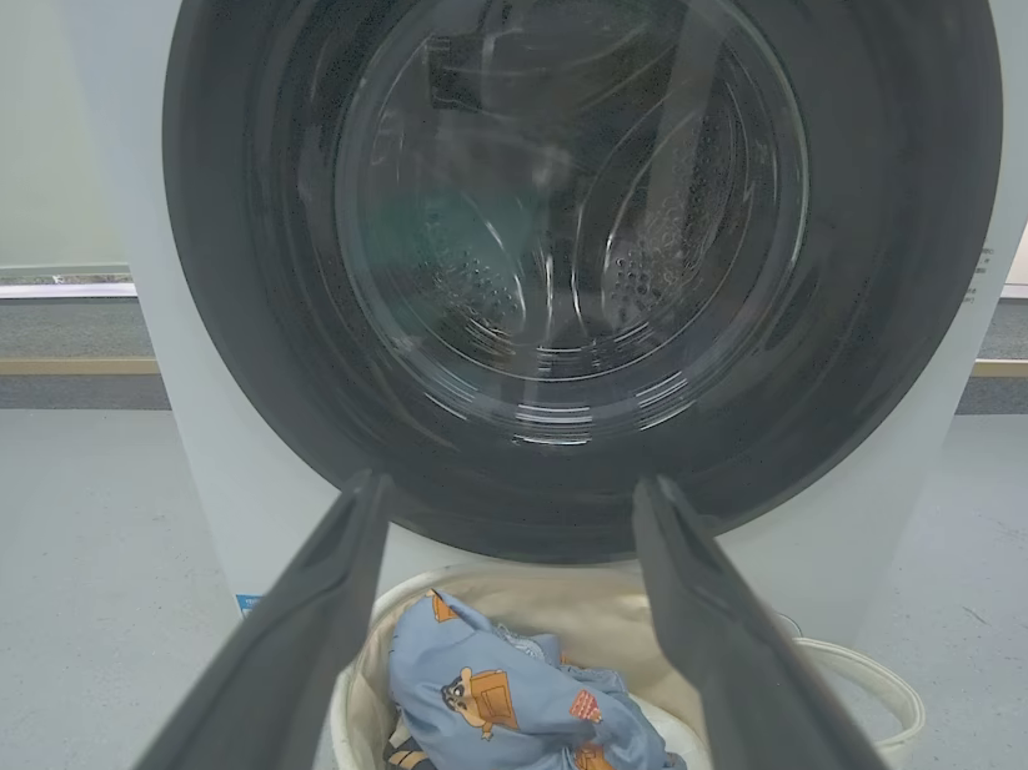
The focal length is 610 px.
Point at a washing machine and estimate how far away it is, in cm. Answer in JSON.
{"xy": [573, 238], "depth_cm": 44.5}
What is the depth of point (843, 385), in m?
0.41
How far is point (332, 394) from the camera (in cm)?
43.8
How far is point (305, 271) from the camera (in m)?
0.41
